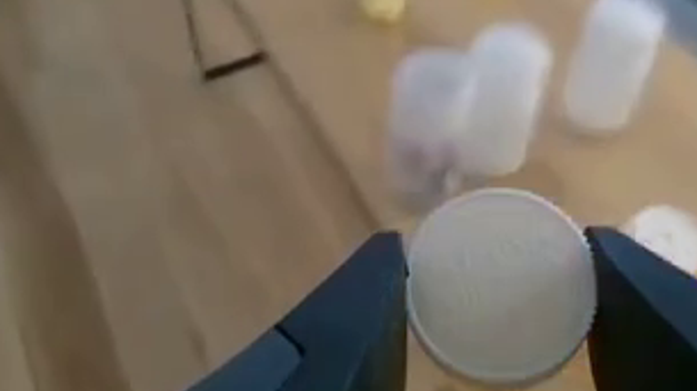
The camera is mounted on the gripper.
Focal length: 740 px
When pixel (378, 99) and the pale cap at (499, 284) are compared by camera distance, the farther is pixel (378, 99).
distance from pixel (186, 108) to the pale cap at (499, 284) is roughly 47.0 centimetres
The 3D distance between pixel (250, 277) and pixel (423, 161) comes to 20.3 centimetres.
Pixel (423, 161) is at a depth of 28.7 centimetres.
